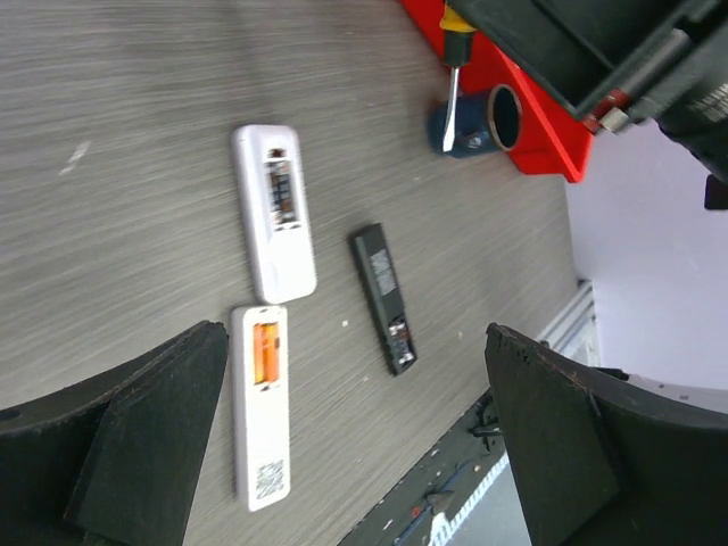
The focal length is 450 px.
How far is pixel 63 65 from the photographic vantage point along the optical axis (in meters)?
0.251

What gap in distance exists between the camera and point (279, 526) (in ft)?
1.197

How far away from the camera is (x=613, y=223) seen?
75.7cm

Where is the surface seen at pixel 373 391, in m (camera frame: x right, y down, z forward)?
(0.008, 0.114, 0.436)

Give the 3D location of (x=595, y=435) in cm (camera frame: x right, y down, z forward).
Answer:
(4.2, 2.9, 8.0)

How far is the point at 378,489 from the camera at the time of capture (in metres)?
0.445

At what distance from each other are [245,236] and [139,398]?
254mm

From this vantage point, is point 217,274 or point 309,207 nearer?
point 217,274

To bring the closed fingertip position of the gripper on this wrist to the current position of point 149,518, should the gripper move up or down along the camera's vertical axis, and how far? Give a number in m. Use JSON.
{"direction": "down", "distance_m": 0.034}

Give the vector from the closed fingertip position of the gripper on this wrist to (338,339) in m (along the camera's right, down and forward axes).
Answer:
(-0.021, 0.039, 0.253)

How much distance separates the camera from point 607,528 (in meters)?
0.078

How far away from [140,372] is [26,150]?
21.7 cm

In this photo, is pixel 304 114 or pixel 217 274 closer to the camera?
pixel 217 274

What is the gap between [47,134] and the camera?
0.247 meters

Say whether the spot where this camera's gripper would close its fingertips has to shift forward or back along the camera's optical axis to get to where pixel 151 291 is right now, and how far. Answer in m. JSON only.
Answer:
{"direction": "forward", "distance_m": 0.140}

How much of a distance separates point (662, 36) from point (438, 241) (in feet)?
1.076

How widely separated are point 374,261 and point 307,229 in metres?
0.080

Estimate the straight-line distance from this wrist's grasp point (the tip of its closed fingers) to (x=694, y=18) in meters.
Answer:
0.183

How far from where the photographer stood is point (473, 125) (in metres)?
0.430

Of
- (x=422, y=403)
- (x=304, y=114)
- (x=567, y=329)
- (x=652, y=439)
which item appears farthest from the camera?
(x=567, y=329)

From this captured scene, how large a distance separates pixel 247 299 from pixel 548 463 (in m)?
0.272

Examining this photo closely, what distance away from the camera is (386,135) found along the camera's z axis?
0.436 m

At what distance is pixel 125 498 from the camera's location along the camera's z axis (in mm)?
85

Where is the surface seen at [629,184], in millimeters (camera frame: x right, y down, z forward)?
(428, -147, 716)

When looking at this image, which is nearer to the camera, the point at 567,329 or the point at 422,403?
the point at 422,403

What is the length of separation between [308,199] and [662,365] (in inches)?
29.61

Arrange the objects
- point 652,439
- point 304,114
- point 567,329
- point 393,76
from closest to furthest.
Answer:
point 652,439 < point 304,114 < point 393,76 < point 567,329
